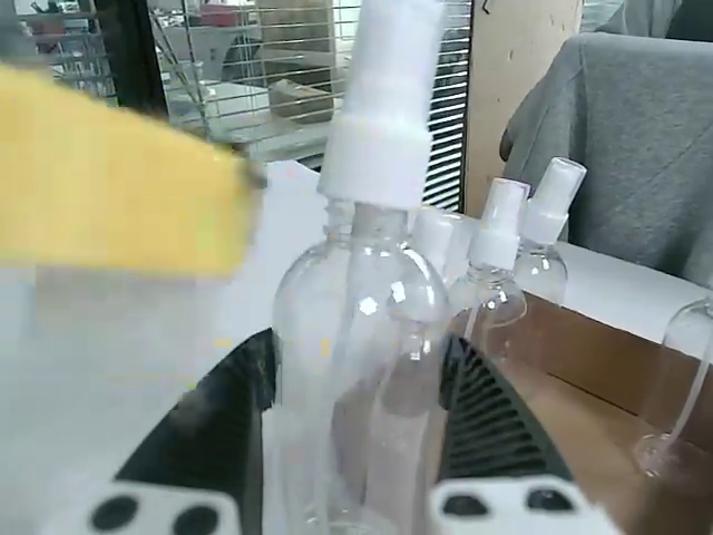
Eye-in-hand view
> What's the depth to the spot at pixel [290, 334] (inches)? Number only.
4.5
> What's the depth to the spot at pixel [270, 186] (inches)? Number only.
27.1
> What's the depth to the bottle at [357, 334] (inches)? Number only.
4.3
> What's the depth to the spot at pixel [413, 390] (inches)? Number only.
4.6
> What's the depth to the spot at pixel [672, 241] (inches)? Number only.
17.1
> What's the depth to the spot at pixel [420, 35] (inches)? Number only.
3.6
